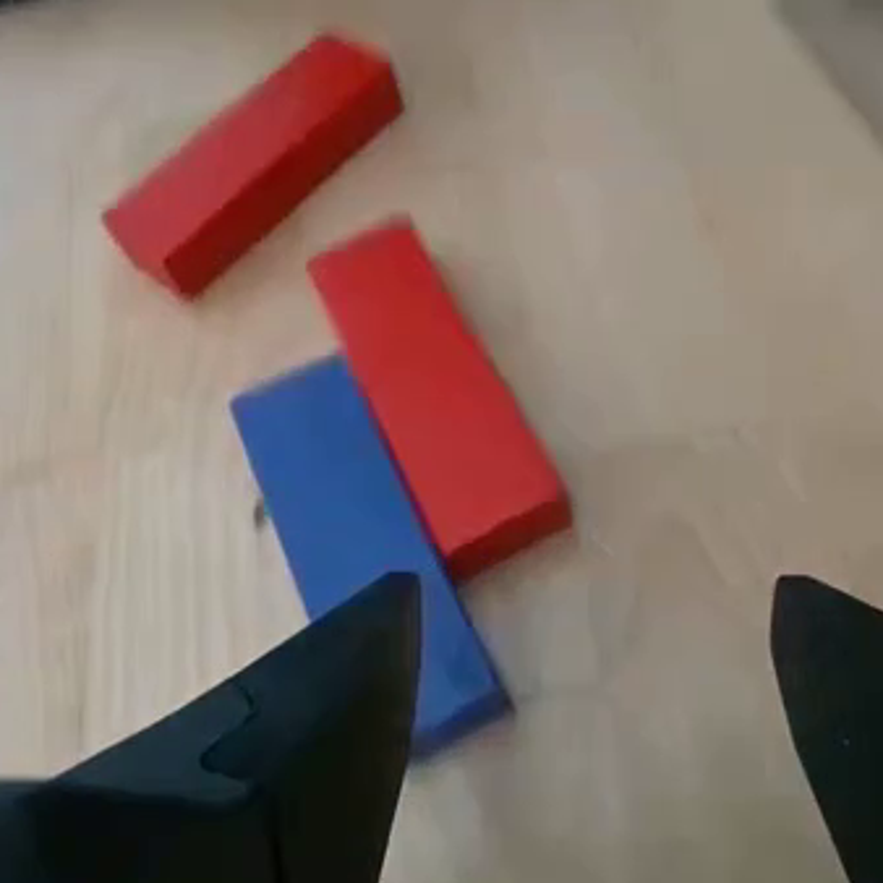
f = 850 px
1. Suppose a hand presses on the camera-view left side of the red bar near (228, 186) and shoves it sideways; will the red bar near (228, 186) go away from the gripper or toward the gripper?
toward the gripper
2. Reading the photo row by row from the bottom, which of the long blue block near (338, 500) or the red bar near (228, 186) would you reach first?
the long blue block
